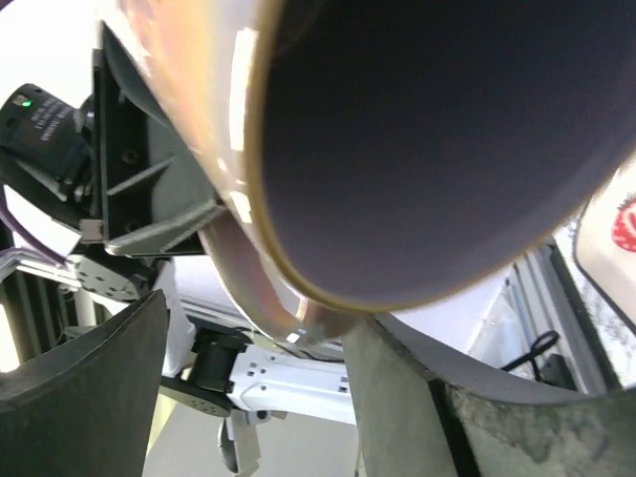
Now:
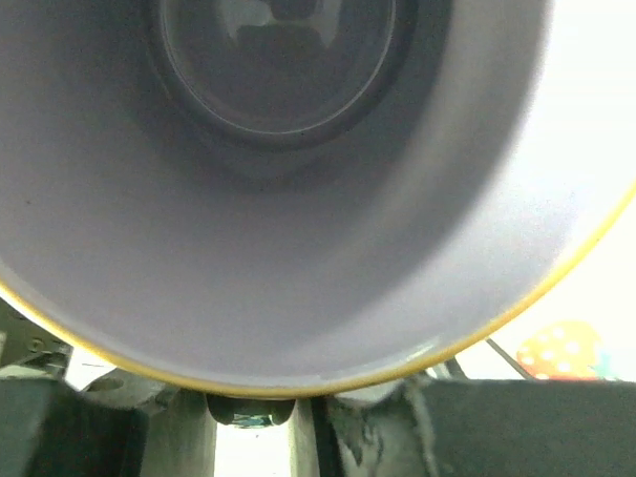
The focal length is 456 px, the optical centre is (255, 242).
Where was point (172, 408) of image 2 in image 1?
on the gripper
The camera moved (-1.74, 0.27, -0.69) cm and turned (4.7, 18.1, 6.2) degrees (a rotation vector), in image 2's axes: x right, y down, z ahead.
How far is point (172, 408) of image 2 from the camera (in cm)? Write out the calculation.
In image 1: it moves with the camera, so can't triangulate
Depth ~ 6.1 cm
